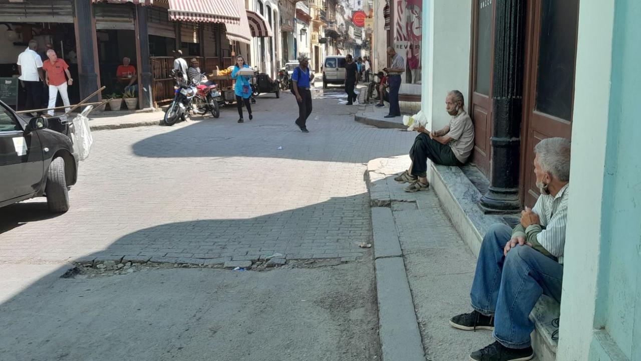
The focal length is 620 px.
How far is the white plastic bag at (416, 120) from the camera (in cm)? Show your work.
Edges: (403, 124), (426, 117)
Real size ≈ 29.2 cm
Size in the image = √((426 − 403)² + (124 − 117)²) = 24 px
Distance = focal length × real size ÷ size in the image = 620 × 29.2 ÷ 24 = 754.3 cm
